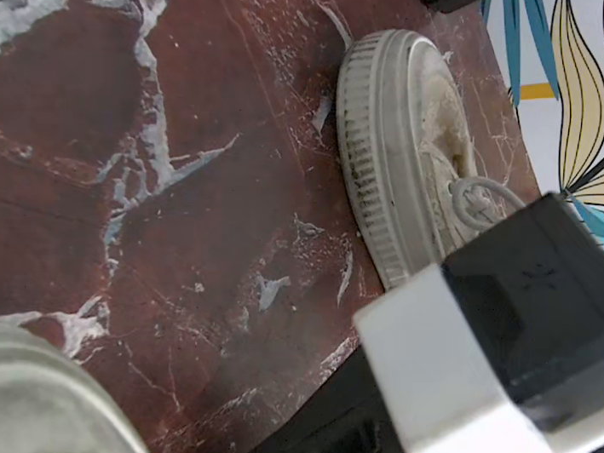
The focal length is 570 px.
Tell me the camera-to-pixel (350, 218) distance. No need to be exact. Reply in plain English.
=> Estimated at 32 cm.
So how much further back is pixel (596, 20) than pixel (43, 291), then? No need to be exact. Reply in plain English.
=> Around 44 cm, I think.
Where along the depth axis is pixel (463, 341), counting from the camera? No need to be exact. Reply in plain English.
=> About 10 cm.
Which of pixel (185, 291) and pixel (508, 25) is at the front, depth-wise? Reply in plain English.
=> Pixel (185, 291) is closer to the camera.
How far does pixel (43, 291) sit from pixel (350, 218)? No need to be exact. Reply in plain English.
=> I'd say 18 cm.
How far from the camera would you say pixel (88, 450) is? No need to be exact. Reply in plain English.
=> Estimated at 12 cm.
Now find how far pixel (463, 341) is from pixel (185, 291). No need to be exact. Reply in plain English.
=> Roughly 14 cm in a straight line.
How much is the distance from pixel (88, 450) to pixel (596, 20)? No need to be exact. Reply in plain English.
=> Just about 65 cm.
